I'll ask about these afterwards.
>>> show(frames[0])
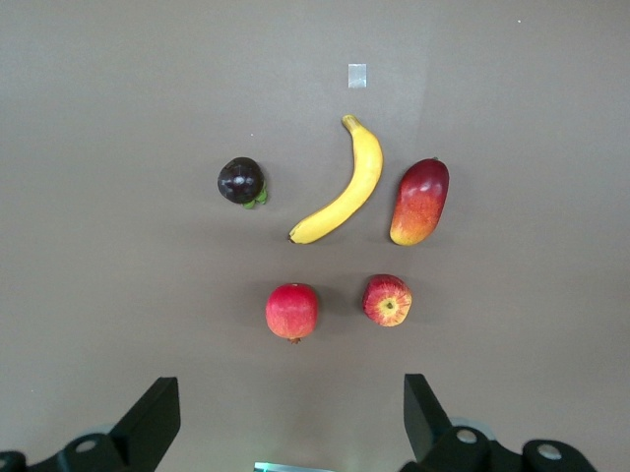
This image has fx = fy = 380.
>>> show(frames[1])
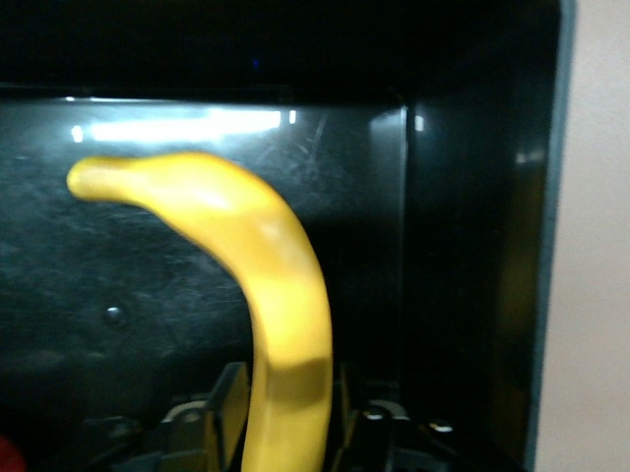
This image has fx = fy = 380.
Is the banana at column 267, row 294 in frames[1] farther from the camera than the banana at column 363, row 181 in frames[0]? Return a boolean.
false
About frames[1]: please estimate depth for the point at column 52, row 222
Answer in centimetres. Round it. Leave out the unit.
18
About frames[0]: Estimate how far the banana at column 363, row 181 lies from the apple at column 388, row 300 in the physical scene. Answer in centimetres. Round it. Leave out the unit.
16
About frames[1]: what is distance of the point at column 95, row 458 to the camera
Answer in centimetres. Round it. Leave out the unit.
10
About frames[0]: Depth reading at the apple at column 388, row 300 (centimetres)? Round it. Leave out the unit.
52
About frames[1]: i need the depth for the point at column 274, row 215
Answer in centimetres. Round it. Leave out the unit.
14
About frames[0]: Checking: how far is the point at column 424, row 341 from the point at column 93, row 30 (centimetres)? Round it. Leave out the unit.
65
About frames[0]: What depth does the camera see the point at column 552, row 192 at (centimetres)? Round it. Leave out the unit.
53
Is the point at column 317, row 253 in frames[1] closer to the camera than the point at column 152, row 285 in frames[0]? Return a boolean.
true
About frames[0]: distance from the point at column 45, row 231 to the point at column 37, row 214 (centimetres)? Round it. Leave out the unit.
3
